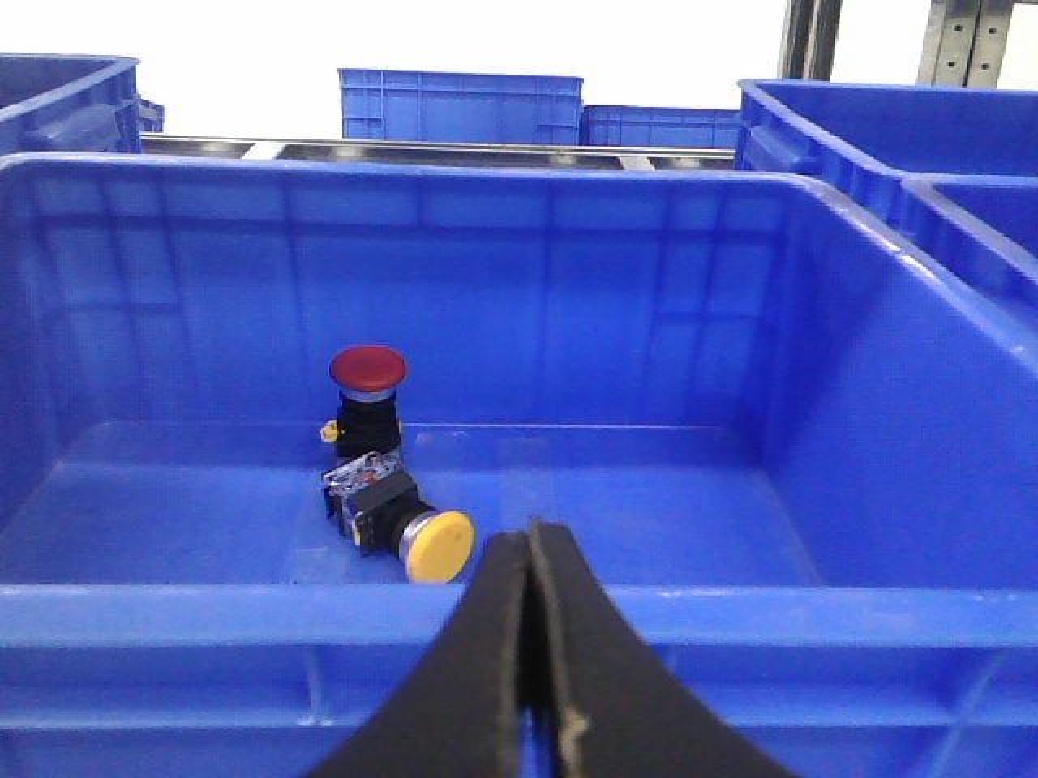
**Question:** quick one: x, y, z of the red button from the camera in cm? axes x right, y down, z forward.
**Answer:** (-7.7, -0.1, 40.8)

